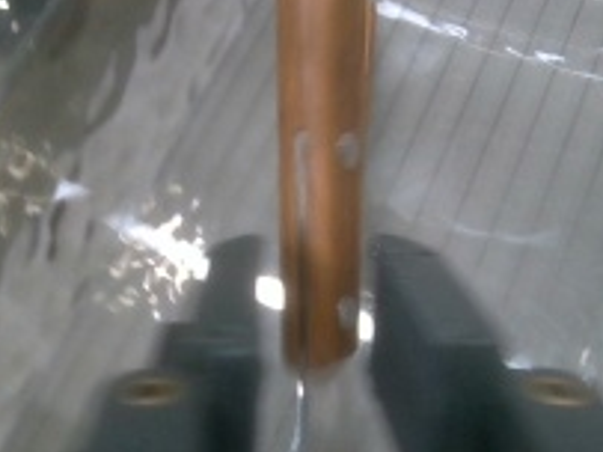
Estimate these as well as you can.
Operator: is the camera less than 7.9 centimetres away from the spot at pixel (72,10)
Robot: nope
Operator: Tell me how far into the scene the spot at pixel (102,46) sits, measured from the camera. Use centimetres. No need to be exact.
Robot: 15 centimetres
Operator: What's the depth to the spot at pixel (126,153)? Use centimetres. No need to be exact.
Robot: 18 centimetres
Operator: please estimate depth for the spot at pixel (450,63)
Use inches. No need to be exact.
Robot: 8 inches
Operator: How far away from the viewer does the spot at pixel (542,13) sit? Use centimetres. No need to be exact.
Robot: 22 centimetres
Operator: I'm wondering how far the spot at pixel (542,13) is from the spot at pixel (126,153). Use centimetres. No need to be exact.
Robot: 14 centimetres
